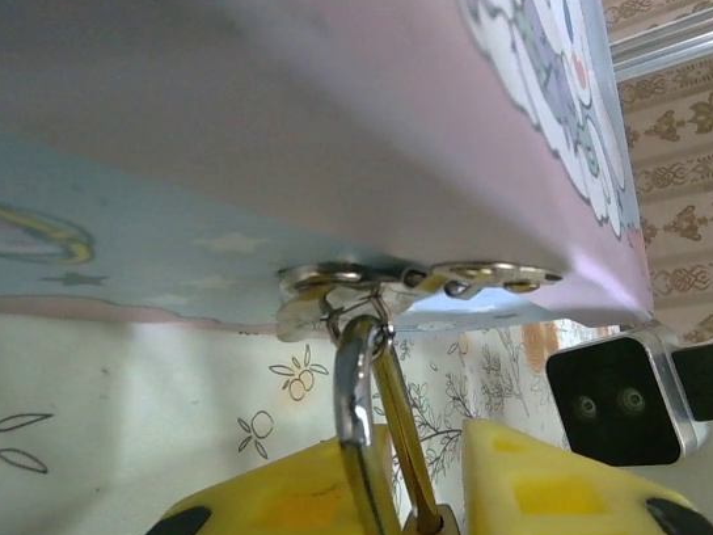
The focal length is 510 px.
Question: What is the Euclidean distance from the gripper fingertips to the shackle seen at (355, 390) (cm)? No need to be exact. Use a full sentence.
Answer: The shackle seen at (355, 390) sits 4 centimetres from the gripper's fingertips.

